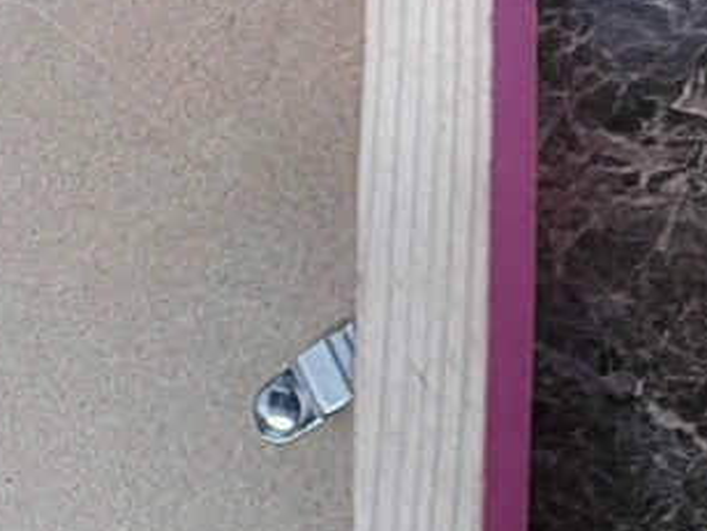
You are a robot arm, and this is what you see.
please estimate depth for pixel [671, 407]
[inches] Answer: 3 in.
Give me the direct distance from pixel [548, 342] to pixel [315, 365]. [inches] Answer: Looks like 1 in.
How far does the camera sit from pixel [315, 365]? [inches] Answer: About 4 in.
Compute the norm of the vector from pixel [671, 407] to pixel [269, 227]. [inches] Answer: About 2 in.
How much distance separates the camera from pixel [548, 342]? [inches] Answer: Maybe 4 in.
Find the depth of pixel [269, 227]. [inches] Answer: 4 in.
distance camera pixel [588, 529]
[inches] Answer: Pixel [588, 529] sits about 3 in away.
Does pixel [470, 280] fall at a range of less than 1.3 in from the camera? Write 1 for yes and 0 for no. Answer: 0
